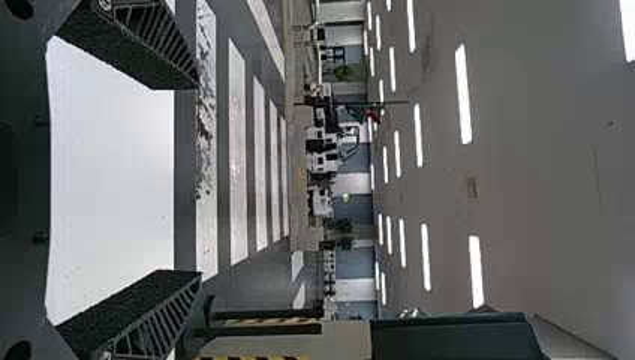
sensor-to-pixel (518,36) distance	289 cm
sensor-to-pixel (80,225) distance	39 cm
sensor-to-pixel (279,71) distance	604 cm
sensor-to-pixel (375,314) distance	1355 cm
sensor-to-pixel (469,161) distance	407 cm
